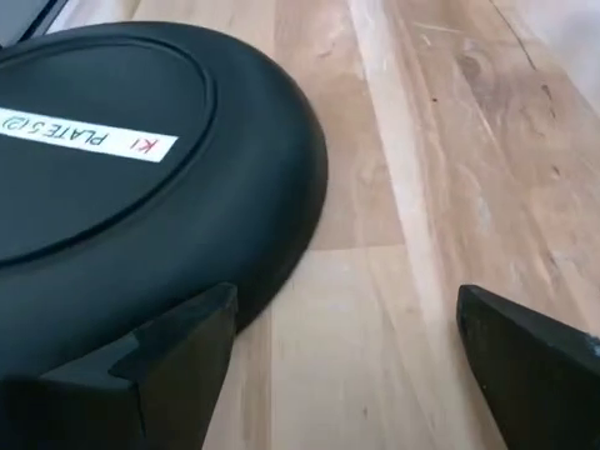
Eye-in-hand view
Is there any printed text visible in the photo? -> Yes, there is printed text.
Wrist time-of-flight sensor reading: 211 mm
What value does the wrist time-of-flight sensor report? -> 211 mm
Depth reading at the black plate at x=95, y=188? -> 0.115 metres
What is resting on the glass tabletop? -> The tabletop is wooden, not glass; a round, dark plate rests on it.
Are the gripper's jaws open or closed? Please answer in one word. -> Open
